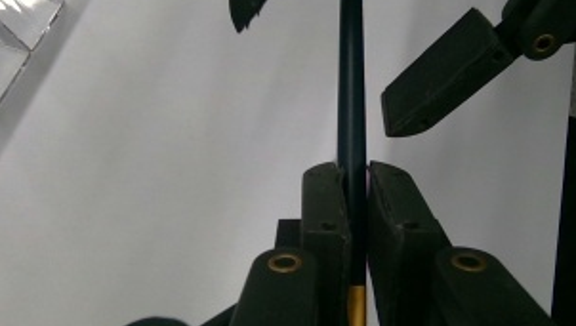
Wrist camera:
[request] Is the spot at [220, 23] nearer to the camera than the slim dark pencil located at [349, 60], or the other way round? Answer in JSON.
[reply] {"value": "slim dark pencil located at [349, 60]"}
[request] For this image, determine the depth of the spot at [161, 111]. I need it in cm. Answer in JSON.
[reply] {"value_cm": 24.5}
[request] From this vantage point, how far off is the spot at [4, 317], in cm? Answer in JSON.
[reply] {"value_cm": 20.9}
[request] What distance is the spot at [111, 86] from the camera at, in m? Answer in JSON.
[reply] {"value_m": 0.252}
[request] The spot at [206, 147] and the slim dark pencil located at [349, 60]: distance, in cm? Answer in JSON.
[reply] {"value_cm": 15.3}
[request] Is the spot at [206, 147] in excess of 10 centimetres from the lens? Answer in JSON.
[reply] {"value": true}
